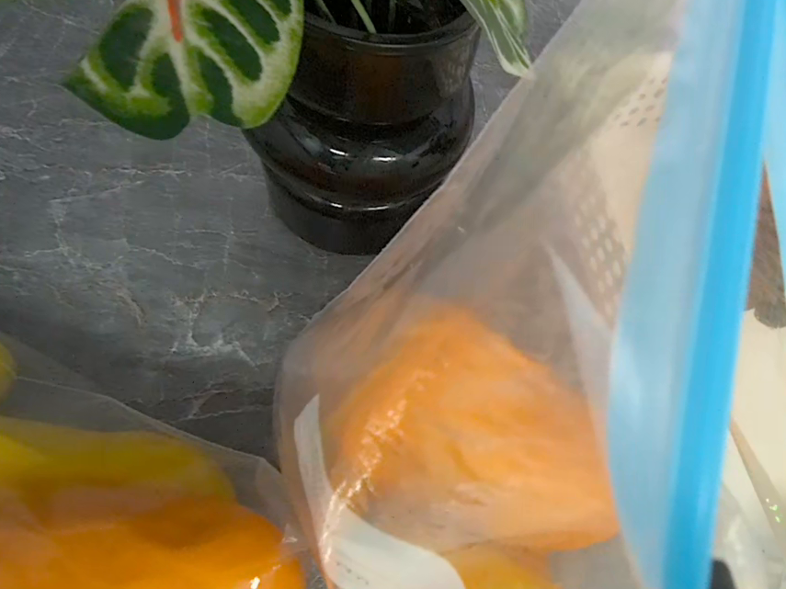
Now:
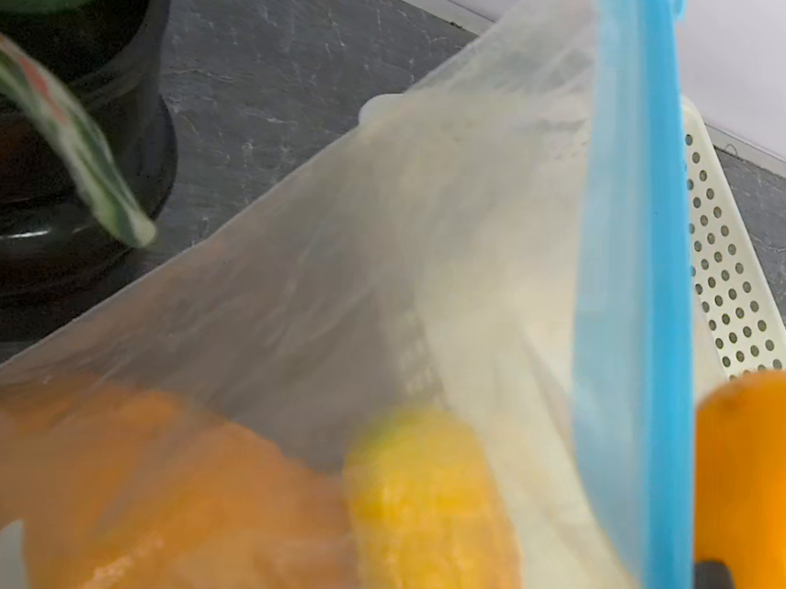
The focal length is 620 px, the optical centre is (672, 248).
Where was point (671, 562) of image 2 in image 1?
moved
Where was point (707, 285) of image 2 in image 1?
out of view
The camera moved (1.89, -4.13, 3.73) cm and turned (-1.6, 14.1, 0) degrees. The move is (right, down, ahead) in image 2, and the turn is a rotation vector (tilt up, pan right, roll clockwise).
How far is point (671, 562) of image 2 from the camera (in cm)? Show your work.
Same point in image 1: it moved, so can't triangulate
Estimated depth ≈ 7.4 cm
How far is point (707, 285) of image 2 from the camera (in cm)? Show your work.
Same point in image 1: out of view, so can't triangulate
Estimated depth ≈ 49.2 cm
